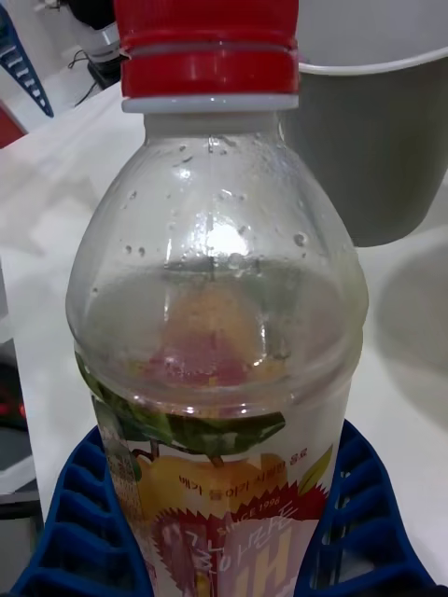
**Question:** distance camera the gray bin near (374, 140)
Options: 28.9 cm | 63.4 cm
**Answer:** 28.9 cm

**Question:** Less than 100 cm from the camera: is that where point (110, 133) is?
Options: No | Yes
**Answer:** Yes

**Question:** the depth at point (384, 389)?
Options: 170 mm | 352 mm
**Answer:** 352 mm

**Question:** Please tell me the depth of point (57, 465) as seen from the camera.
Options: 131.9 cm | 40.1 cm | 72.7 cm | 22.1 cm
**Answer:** 40.1 cm

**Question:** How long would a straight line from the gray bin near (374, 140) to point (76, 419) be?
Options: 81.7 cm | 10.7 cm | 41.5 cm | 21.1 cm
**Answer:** 41.5 cm

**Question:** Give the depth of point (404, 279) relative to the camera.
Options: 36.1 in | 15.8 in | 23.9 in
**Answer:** 15.8 in

